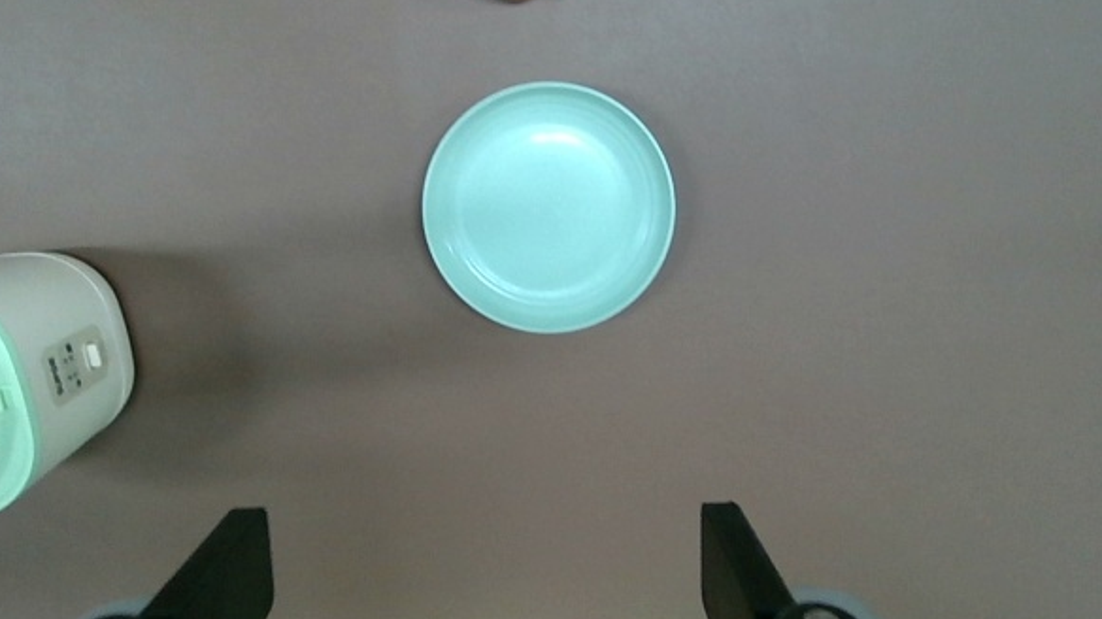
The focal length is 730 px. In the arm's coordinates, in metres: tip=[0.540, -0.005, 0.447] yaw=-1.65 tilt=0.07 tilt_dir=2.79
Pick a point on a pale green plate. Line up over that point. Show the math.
Pale green plate: at (550, 206)
Where the gripper would land: (539, 204)
Error right in the image ≈ 0.008 m
Error up in the image ≈ -0.001 m
Image right, in the arm's axes = (cos(yaw), sin(yaw)) = (cos(-1.65), sin(-1.65)) = (-0.079, -0.997)
Image up, in the arm's axes = (-sin(yaw), cos(yaw)) = (0.997, -0.079)
Move = error right × image right + error up × image up = 0.008 × (-0.079, -0.997) + (-0.001) × (0.997, -0.079) = (-0.002, -0.008) m
Target = tip + move = (0.540, -0.005) + (-0.002, -0.008) = (0.538, -0.013) m
Length of the move = √((-0.002)² + (-0.008)²) = 0.008 m
Already lined up (within 0.02 m)? 0.008 < 0.02, so yes
